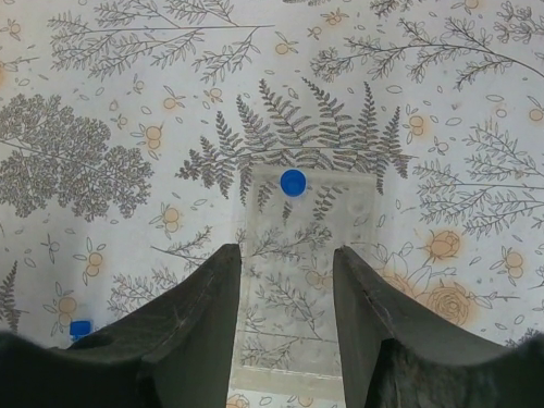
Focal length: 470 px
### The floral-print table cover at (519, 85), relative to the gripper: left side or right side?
right

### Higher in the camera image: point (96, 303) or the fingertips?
the fingertips

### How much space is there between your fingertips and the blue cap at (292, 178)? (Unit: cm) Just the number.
8.6

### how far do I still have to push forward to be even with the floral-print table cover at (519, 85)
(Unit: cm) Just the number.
17.9

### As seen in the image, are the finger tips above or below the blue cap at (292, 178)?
below

